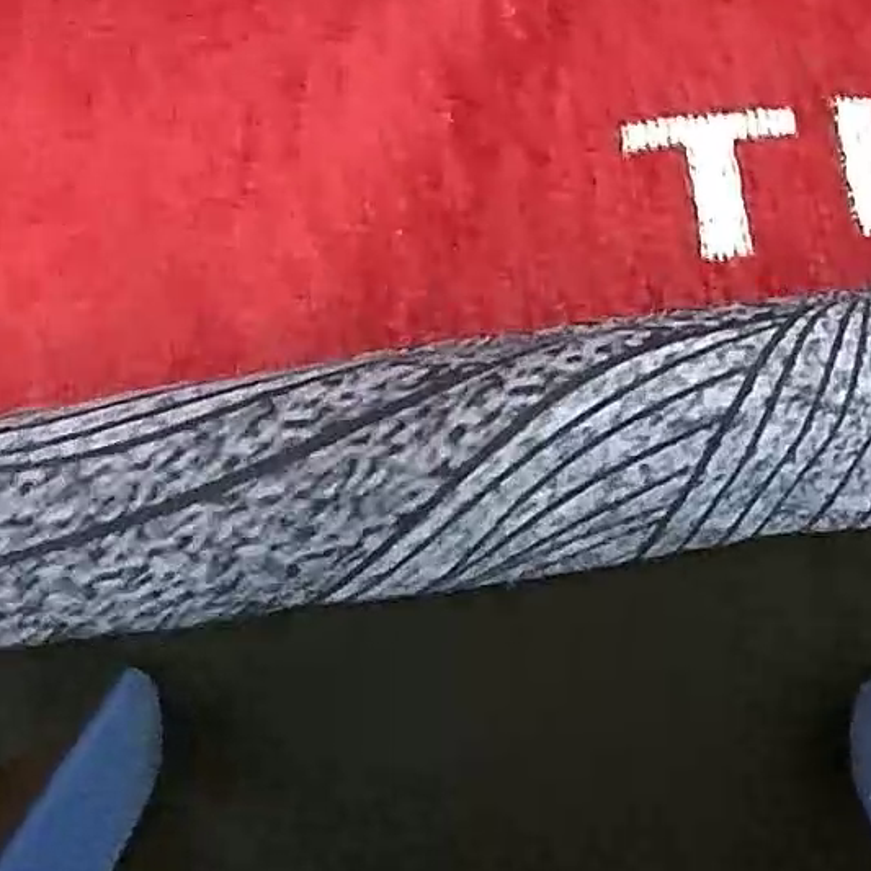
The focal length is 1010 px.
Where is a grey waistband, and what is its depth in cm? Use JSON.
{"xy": [607, 443], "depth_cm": 11.1}
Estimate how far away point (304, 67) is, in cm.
14.4
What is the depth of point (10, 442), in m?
0.109
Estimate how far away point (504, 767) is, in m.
0.110
